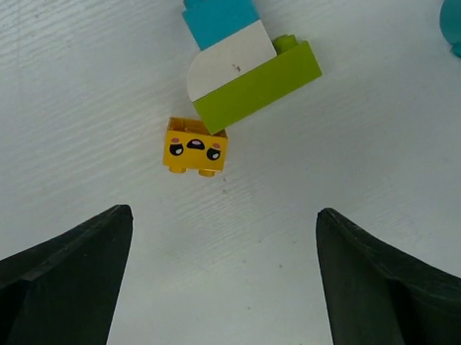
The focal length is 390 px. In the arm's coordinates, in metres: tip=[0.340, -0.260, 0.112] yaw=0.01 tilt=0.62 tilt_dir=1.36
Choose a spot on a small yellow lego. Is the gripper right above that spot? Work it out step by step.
Small yellow lego: pixel (192, 147)
Going straight down, the gripper lands at: (208, 173)
Error right in the picture ≈ -0.008 m
Error up in the picture ≈ 0.014 m
Picture right, in the arm's axes = (cos(yaw), sin(yaw)) = (cos(0.01), sin(0.01)) = (1.000, 0.010)
Picture up, in the arm's axes = (-sin(yaw), cos(yaw)) = (-0.010, 1.000)
Move = error right · picture right + error up · picture up = -0.008 · (1.000, 0.010) + 0.014 · (-0.010, 1.000) = (-0.008, 0.014) m
Goal = tip + move = (0.340, -0.260) + (-0.008, 0.014) = (0.332, -0.246) m
Distance to move = √((-0.008)² + 0.014²) = 0.016 m
Lined up (within 0.02 m)? 0.016 < 0.02, so yes
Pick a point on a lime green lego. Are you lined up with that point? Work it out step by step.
Lime green lego: pixel (293, 68)
Going straight down, the gripper lands at: (208, 173)
Error right in the picture ≈ 0.042 m
Error up in the picture ≈ 0.053 m
Picture right, in the arm's axes = (cos(yaw), sin(yaw)) = (cos(0.01), sin(0.01)) = (1.000, 0.010)
Picture up, in the arm's axes = (-sin(yaw), cos(yaw)) = (-0.010, 1.000)
Move = error right · picture right + error up · picture up = 0.042 · (1.000, 0.010) + 0.053 · (-0.010, 1.000) = (0.041, 0.053) m
Goal = tip + move = (0.340, -0.260) + (0.041, 0.053) = (0.381, -0.207) m
Distance to move = √(0.041² + 0.053²) = 0.067 m
Lined up (within 0.02 m)? 0.067 ≥ 0.02, so no
